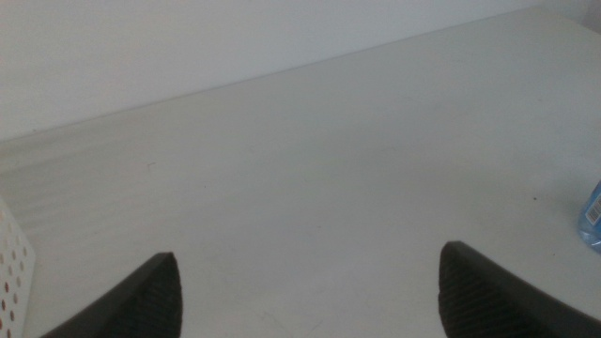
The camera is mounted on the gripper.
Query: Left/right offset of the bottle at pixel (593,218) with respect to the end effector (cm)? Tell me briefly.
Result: About 26.3 cm to the right, I think.
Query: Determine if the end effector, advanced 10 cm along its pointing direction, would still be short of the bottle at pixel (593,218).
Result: yes
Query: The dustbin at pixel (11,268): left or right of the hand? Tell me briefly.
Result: Hmm, left.
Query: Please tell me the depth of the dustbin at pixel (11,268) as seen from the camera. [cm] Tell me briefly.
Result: Roughly 34.0 cm from the viewpoint.
